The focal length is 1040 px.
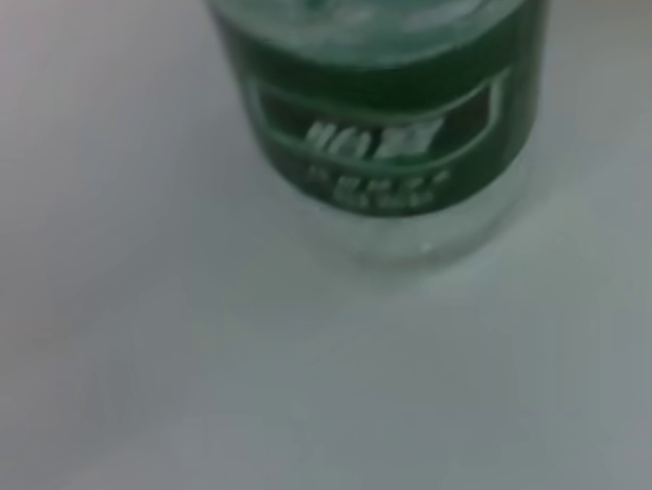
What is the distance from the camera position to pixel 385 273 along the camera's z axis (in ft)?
0.74

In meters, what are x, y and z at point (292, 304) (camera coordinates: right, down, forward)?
(-0.007, 0.013, 0.225)

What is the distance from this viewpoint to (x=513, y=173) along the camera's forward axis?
0.21 meters

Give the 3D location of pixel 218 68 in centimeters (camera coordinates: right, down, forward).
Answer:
(-2.5, -4.1, 25.1)

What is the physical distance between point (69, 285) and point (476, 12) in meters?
0.12

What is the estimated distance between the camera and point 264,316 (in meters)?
0.22

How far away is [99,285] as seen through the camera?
0.23m

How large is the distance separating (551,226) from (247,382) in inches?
2.90

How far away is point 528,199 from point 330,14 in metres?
0.10

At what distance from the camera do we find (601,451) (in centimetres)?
20.4

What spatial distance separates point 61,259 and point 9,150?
0.03 meters

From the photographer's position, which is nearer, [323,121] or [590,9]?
[323,121]

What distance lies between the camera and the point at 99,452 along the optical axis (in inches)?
8.49

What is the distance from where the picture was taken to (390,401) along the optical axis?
21.3 centimetres

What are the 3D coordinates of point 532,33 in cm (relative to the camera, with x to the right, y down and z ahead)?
(3.4, -3.4, 17.0)

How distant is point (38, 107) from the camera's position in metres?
0.25

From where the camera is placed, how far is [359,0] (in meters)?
0.14

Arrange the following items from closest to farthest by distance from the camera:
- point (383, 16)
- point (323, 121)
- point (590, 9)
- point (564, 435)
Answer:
point (383, 16), point (323, 121), point (564, 435), point (590, 9)

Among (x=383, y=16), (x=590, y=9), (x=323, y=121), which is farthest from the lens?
(x=590, y=9)

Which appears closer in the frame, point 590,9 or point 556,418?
point 556,418

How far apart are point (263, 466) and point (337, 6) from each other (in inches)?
4.01

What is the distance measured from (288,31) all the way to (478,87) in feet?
0.11

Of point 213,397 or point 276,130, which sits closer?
point 276,130
